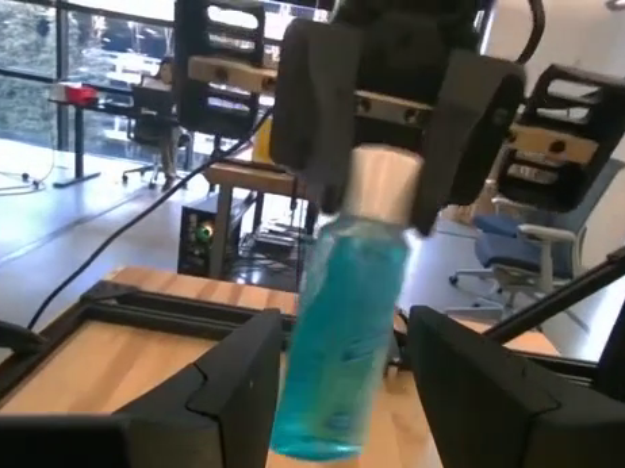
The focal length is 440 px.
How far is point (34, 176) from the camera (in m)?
3.867
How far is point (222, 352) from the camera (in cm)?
7.8
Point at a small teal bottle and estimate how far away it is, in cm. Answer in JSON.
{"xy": [356, 263], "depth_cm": 11.4}
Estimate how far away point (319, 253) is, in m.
0.119
